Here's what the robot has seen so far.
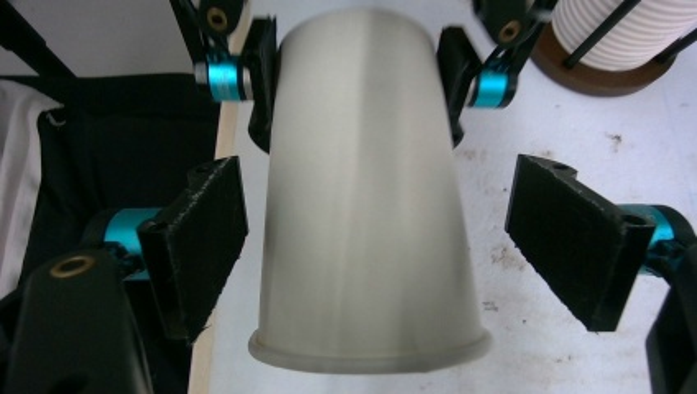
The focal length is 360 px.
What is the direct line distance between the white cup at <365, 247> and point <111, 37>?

49.2 in.

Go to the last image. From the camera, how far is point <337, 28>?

4.0 in.

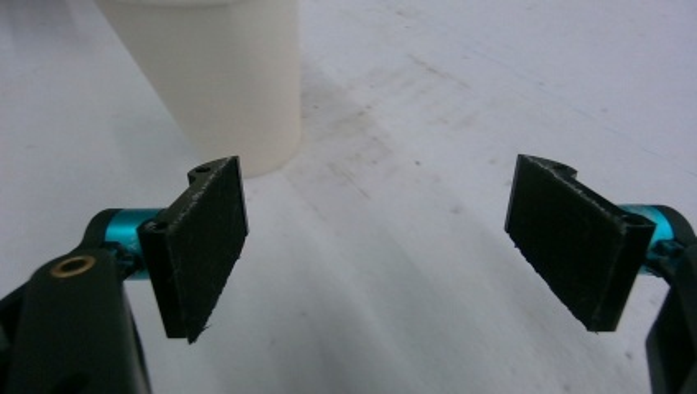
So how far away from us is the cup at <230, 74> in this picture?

4.8 in.

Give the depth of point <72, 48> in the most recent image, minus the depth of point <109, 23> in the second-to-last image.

-31.0 in.

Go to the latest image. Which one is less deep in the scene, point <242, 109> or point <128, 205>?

Point <242, 109>.

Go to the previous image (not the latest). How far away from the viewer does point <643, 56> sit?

9.0 in.

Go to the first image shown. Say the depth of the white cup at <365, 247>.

3.2 in.

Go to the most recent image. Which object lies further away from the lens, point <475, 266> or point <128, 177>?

Point <128, 177>.

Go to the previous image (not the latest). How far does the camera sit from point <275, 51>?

4.6 in.

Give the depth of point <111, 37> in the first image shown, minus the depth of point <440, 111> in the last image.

32.1 in.

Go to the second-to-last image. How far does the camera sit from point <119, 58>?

39.2 in.

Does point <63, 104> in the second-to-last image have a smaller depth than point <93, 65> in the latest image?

No.

